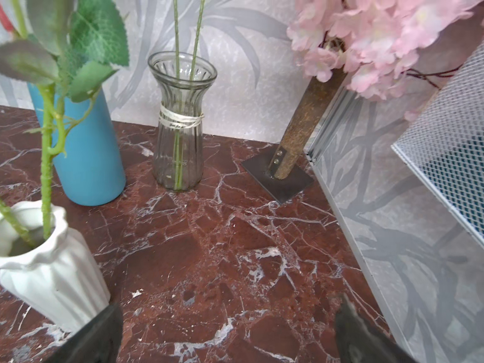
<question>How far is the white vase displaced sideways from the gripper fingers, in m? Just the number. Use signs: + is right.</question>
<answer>-0.141</answer>
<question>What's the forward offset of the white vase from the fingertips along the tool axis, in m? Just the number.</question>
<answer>0.061</answer>
